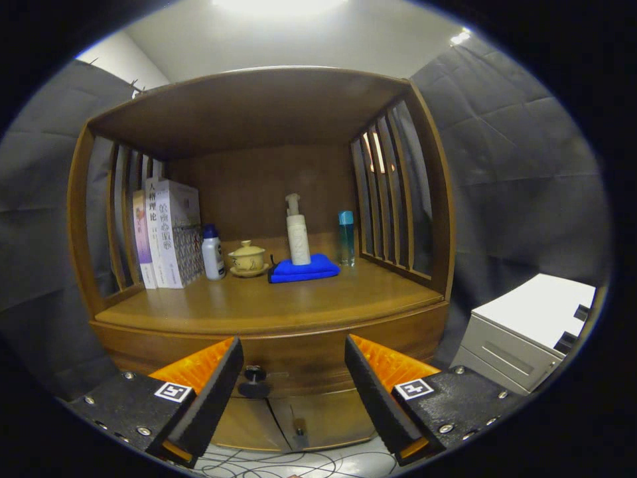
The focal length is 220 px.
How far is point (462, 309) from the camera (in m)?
0.806
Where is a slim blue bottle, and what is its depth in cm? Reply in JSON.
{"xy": [347, 238], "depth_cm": 49.7}
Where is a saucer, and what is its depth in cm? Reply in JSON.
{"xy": [247, 273], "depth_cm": 46.5}
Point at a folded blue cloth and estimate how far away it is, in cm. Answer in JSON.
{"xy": [303, 270], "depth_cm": 42.8}
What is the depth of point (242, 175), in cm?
54.8
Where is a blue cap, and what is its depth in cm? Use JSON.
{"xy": [212, 231], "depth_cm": 45.2}
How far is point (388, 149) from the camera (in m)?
0.345
